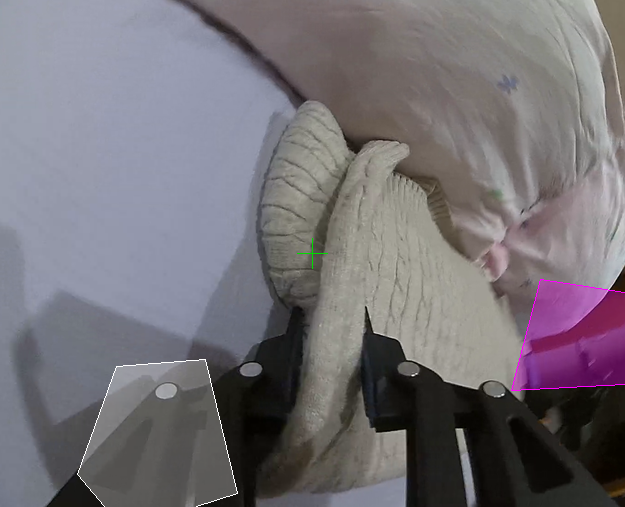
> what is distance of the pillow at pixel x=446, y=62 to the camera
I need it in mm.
135 millimetres from the camera.
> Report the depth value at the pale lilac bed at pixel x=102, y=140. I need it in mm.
Estimated at 79 millimetres.
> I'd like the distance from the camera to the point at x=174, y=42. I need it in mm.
113 millimetres from the camera.
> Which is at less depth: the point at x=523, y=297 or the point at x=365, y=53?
The point at x=365, y=53 is closer to the camera.
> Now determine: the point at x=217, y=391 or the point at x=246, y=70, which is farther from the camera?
The point at x=246, y=70 is the more distant one.
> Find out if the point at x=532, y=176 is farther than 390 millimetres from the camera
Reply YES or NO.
NO
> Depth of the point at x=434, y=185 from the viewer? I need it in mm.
About 223 millimetres.
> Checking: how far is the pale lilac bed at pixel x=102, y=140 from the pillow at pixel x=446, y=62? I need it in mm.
roughly 191 millimetres
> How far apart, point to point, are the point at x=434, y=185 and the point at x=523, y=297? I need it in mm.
It's about 325 millimetres.
